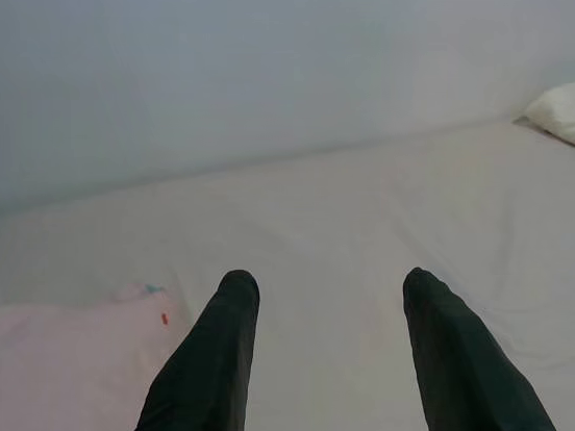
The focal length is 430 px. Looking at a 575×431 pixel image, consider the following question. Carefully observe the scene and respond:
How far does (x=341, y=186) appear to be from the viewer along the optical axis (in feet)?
2.644

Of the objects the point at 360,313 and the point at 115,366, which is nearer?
the point at 115,366

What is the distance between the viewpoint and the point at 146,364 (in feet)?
1.447

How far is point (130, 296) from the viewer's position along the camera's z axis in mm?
590

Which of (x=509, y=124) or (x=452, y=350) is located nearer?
(x=452, y=350)

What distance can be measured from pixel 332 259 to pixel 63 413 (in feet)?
1.320

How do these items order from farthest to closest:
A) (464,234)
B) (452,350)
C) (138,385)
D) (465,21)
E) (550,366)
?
1. (465,21)
2. (464,234)
3. (550,366)
4. (138,385)
5. (452,350)

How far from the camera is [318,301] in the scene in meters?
0.583

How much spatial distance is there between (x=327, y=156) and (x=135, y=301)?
515 millimetres

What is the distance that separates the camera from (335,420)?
45.5cm

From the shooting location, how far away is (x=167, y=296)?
0.561 metres

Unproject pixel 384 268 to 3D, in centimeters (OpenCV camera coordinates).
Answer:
(14.6, 7.9, 63.0)

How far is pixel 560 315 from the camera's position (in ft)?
1.806

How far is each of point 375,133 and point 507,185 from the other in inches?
11.28

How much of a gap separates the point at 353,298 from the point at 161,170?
0.460 metres

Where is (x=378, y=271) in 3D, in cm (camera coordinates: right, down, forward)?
(13.5, 8.2, 62.5)

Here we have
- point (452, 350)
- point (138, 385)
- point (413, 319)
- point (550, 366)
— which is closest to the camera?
point (452, 350)

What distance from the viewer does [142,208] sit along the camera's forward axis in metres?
0.779

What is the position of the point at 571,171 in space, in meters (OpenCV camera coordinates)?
(0.574, -0.089, 0.836)

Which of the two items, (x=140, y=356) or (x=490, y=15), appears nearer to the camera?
(x=140, y=356)

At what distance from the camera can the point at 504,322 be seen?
54.5 cm

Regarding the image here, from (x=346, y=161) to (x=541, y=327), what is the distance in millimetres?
471

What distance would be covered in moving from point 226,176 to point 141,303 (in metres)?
0.385
